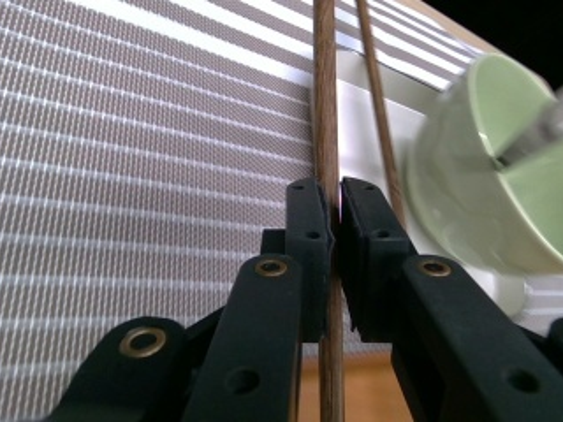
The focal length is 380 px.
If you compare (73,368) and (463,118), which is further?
(463,118)

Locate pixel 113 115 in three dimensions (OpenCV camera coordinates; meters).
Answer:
(-0.064, -0.037, 0.150)

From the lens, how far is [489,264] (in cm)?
18.5

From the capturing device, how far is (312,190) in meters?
0.102

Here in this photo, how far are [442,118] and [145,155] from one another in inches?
5.32

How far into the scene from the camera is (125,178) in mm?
143

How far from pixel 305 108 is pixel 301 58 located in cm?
3.5

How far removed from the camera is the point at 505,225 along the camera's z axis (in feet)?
0.515

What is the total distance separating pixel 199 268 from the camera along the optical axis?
0.145 metres

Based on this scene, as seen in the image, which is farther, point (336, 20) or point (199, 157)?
point (336, 20)

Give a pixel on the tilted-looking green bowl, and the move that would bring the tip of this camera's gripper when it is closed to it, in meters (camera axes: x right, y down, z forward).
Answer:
[502,192], offset (0.074, -0.010, 0.040)

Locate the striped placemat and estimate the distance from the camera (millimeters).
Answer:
[108,150], 143 millimeters

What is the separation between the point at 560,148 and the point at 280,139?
174 mm

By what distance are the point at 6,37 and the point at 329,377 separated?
0.154 metres

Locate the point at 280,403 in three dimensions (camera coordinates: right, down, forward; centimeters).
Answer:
(0.0, 2.4, 4.7)

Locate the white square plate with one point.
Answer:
[498,291]

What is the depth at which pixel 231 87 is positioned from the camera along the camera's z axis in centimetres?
18.5

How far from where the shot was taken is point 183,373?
61 mm

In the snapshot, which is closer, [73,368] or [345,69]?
[73,368]

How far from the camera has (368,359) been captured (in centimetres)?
15.7
